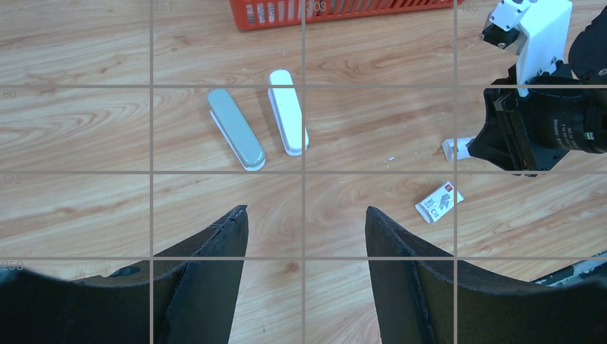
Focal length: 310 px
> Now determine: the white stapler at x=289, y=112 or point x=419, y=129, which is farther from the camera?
point x=419, y=129
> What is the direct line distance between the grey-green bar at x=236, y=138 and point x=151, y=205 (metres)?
0.13
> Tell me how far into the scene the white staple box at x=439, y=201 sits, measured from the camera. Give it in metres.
0.40
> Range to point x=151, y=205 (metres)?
0.37
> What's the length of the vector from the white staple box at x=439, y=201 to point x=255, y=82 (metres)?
0.30
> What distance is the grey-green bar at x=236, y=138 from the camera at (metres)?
0.37
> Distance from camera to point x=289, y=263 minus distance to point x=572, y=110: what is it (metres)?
0.13
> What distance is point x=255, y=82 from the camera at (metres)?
0.44
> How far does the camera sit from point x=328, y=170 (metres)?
0.41
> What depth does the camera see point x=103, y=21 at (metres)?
0.43
